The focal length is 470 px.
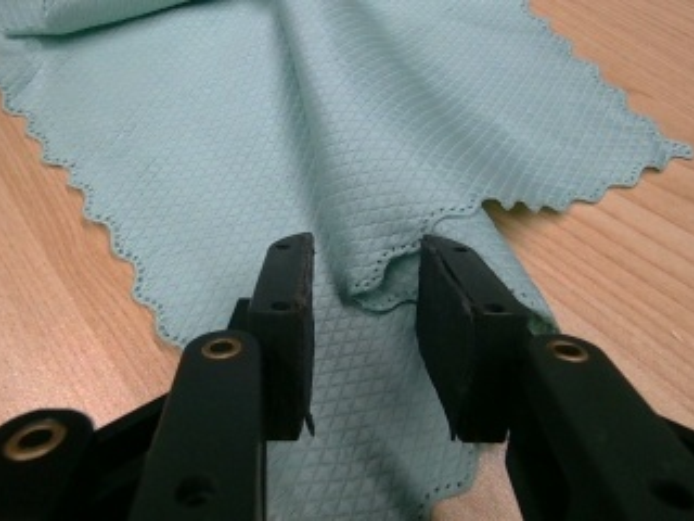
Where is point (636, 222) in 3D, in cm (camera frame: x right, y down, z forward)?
(7.9, -1.0, 13.0)

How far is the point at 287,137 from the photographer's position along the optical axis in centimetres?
14.0

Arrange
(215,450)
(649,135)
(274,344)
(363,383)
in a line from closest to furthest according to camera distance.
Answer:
(215,450) < (274,344) < (363,383) < (649,135)

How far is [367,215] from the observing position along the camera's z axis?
0.342 feet

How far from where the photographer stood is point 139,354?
0.346 feet

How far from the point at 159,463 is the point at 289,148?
0.341 feet

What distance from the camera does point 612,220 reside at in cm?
13.1

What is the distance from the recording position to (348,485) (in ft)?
0.268

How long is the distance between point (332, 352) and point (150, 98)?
106mm

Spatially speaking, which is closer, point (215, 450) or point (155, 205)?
point (215, 450)

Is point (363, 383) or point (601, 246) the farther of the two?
point (601, 246)

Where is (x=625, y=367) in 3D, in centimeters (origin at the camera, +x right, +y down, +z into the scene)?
(6.3, 2.4, 10.9)

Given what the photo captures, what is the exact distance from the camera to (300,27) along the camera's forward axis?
0.153m

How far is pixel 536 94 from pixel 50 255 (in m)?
0.152

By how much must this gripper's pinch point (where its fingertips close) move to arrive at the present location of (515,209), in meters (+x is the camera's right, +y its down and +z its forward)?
(0.042, -0.020, 0.018)

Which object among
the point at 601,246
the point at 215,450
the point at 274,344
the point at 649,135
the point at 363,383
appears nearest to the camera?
the point at 215,450

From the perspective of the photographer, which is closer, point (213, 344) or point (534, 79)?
point (213, 344)

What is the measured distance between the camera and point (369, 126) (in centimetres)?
11.8

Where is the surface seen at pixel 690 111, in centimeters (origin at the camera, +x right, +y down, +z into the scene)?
(11.0, -4.8, 15.4)

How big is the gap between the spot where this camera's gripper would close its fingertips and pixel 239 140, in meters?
0.062

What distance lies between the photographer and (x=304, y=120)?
14.3 cm

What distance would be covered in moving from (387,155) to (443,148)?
0.020 meters

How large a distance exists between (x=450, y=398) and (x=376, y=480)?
0.021m

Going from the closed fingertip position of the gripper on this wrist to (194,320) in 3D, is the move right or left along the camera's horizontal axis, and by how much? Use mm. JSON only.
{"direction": "left", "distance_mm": 38}

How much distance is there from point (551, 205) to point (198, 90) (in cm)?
11.3

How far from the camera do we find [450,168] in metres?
0.118

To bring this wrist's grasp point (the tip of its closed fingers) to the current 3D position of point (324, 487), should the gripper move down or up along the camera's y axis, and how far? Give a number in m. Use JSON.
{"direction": "down", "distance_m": 0.033}
